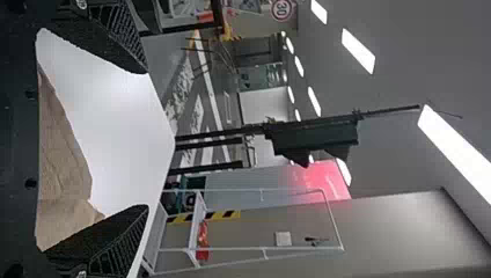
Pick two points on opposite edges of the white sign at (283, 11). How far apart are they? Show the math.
Actual size ≈ 47.6 cm
Endpoints: (271, 11), (292, 11)
Apparent size = 292 - 271 = 21 px
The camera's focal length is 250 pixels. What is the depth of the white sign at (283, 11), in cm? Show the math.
Depth = focal length · actual size / apparent size = 250 · 47.6 / 21 = 566.7 cm
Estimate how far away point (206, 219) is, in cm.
240.6
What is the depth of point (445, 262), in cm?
183.4
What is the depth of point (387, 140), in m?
3.282
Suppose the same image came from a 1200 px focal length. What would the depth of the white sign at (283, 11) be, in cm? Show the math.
Depth = focal length · actual size / apparent size = 1200 · 47.6 / 21 = 2720.0 cm
